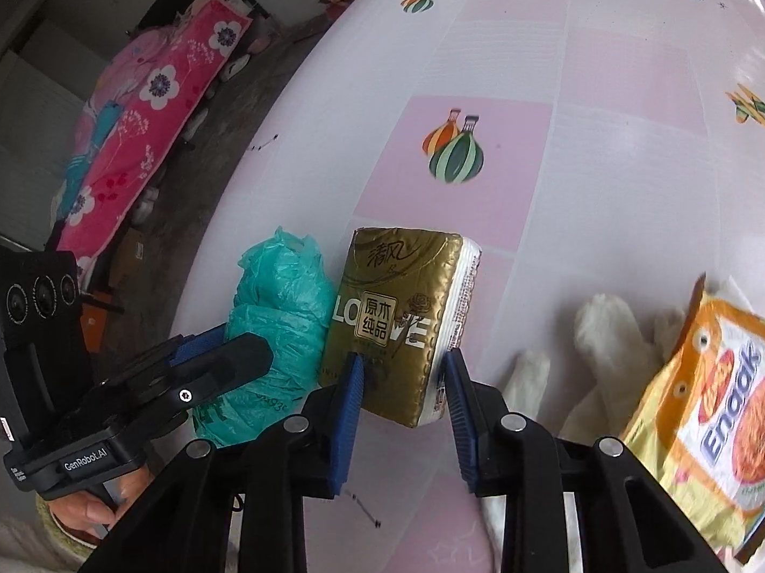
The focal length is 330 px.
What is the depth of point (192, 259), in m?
1.123
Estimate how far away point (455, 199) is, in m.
0.166
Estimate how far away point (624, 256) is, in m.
0.123
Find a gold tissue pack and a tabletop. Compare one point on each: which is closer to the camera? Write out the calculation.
Gold tissue pack: at (400, 314), depth ≈ 11.9 cm
Tabletop: at (593, 88), depth ≈ 15.0 cm
Comparison: 11.9 < 15.0
Closer to the camera: gold tissue pack
